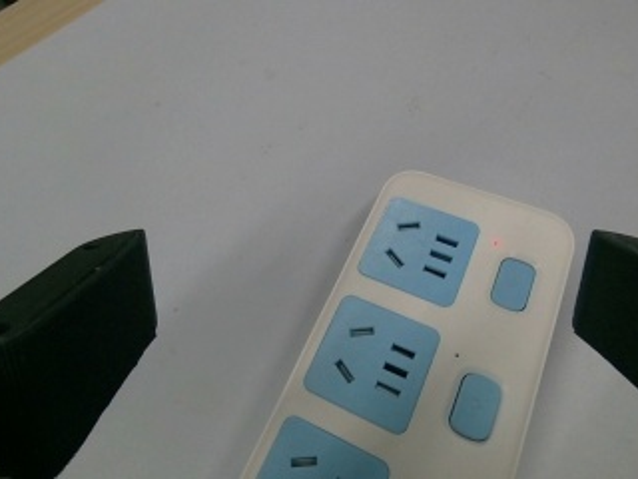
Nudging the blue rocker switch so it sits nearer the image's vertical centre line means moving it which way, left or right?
left
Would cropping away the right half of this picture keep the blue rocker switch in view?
no
